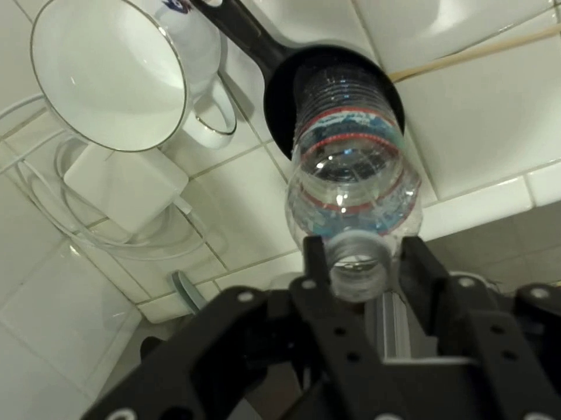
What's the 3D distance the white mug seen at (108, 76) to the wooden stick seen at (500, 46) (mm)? Straight line: 260 millimetres.
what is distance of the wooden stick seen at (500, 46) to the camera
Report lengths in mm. Maybe 283 millimetres.
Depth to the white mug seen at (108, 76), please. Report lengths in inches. The white mug seen at (108, 76) sits about 11.2 inches away.
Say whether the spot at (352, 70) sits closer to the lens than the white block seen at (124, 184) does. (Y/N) Y
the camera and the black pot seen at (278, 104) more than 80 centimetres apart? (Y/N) N
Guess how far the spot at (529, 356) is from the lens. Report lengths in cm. Maybe 8.9 centimetres.
